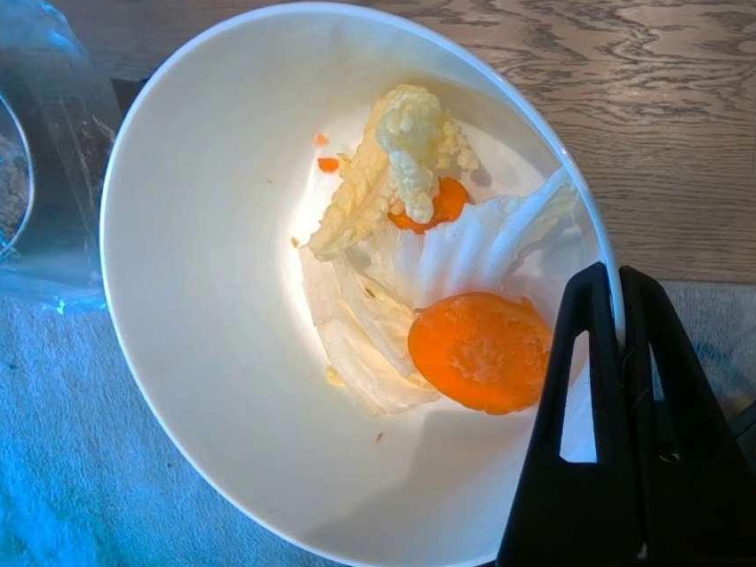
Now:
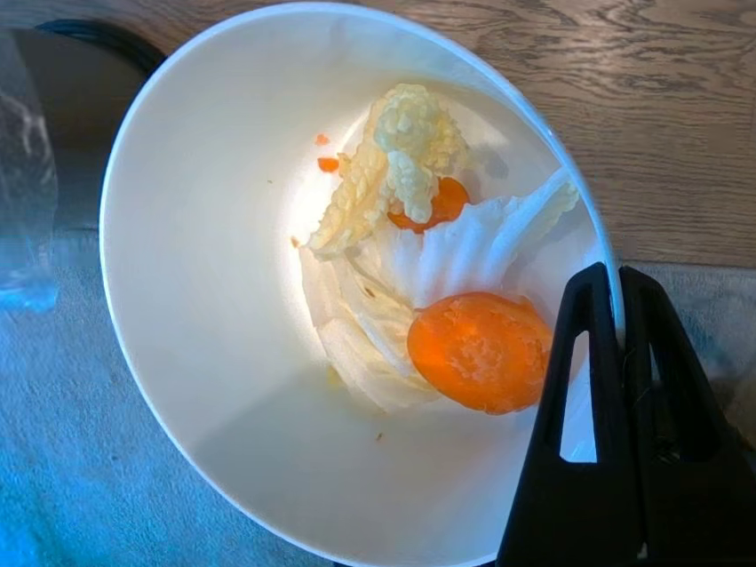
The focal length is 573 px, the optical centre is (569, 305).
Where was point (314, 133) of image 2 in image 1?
moved
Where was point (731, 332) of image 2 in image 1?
[746, 350]
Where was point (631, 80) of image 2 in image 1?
[638, 107]
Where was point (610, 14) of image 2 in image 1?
[617, 49]
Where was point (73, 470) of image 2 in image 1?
[133, 476]
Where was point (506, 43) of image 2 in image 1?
[523, 79]
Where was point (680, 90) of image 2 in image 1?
[685, 115]
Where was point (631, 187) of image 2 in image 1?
[641, 207]
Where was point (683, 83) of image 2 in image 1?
[687, 109]
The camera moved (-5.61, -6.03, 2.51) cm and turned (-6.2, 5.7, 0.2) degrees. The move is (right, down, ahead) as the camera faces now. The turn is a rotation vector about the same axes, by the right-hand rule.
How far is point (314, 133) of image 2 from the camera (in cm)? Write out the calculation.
In image 1: it moved, so can't triangulate
Estimated depth: about 14.8 cm
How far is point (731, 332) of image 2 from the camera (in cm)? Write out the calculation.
In image 1: (746, 350)
Lens distortion: small
With the camera's turn undone = (746, 350) rotated by (6.2, -5.7, -0.2) degrees = (685, 287)
Parallax in x = 685 - 731 = -46 px
Pixels from centre = 685 - 569 = 116 px
Depth = (focal length * move right - pixels from centre * move ahead) / parallax = (573 * (-5.61) - 116 * 2.51) / (-46) = (-3214.53 - 291.16) / (-46) = -3505.69 / (-46) = 76.2 cm
